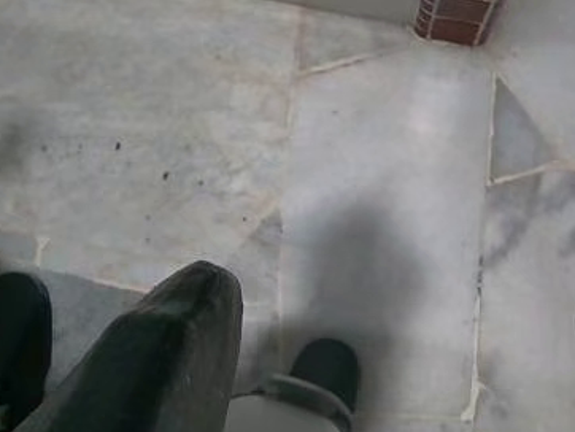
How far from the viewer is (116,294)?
674mm

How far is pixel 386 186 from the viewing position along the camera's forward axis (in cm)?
66.0

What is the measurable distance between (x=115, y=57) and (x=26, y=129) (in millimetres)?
119

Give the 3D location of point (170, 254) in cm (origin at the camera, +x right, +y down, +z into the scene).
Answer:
(-11.8, 4.1, 67.4)

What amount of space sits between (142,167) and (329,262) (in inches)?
8.58

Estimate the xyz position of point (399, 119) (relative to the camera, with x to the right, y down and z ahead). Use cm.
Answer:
(11.7, -9.9, 66.7)

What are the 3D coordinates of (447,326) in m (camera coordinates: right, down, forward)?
(0.161, 0.112, 0.631)

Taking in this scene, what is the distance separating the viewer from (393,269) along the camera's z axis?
64.7 centimetres

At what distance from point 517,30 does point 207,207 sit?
0.371 meters

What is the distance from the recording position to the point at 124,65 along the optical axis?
70.7 centimetres

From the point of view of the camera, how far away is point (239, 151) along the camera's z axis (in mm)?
682

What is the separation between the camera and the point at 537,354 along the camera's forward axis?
61.6 cm

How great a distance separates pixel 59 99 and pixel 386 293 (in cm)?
39.6

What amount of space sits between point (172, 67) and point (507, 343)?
448 millimetres

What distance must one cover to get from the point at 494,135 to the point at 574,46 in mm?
127

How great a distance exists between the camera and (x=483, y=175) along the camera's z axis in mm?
650

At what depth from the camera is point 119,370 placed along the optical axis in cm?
6.7

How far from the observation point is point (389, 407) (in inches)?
24.66
